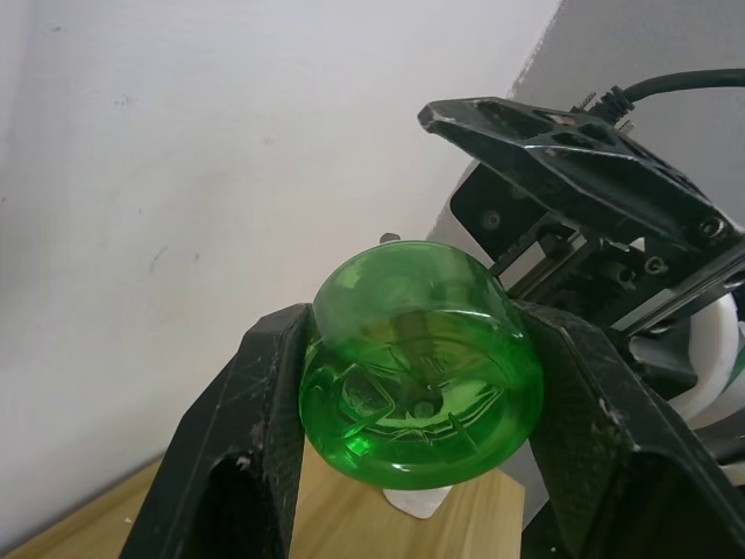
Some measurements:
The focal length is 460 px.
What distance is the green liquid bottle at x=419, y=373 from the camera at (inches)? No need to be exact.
3

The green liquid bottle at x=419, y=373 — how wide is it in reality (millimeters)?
41

